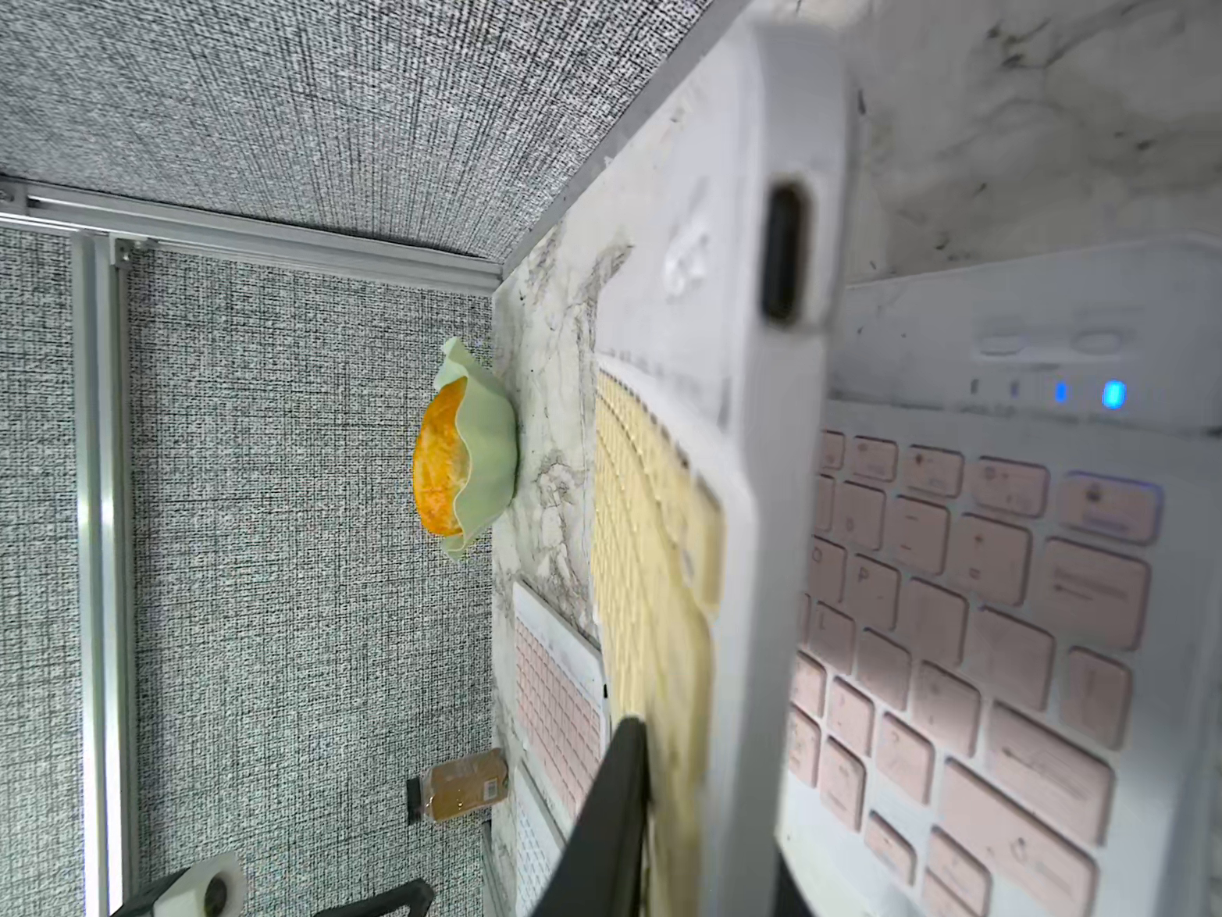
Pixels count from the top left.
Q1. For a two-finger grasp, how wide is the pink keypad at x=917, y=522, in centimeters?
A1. Roughly 1.3 cm

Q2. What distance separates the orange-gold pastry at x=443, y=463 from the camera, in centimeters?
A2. Roughly 51.0 cm

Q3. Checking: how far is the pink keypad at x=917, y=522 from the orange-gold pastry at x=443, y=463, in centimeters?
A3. Roughly 48.2 cm

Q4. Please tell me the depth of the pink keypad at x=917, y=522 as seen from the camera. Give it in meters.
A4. Roughly 0.120 m

